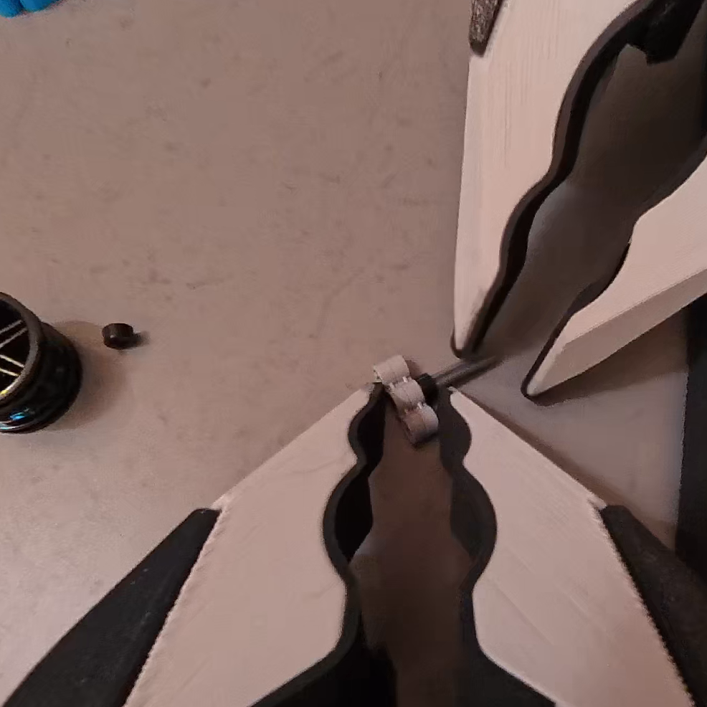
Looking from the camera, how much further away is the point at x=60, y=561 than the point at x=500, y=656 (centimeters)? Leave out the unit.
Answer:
8.3
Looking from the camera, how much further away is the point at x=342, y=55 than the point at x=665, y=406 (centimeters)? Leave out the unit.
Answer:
5.2
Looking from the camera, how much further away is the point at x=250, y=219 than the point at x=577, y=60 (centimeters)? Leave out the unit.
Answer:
6.9
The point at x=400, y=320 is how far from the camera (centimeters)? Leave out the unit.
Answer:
16.6
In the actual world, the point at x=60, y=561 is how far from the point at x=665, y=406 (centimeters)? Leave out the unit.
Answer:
16.3
